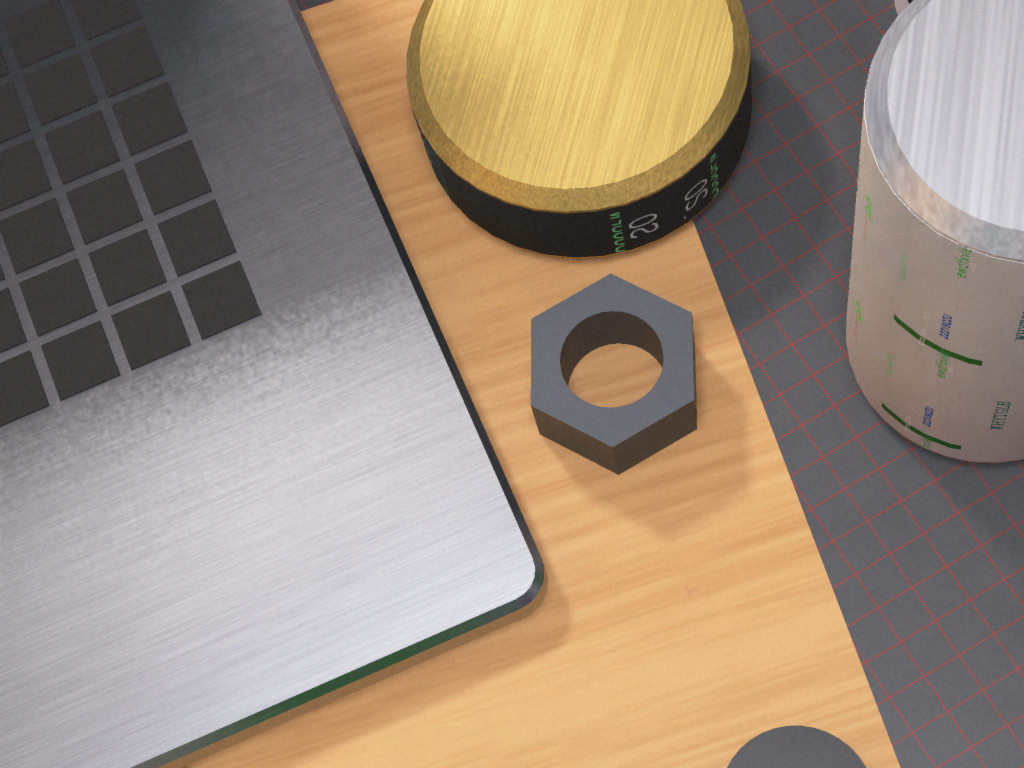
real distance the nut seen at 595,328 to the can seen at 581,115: 51 millimetres.
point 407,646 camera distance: 477 millimetres.
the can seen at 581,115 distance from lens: 496 millimetres.
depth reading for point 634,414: 482 millimetres.
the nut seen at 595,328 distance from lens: 500 millimetres.
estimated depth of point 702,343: 508 millimetres.
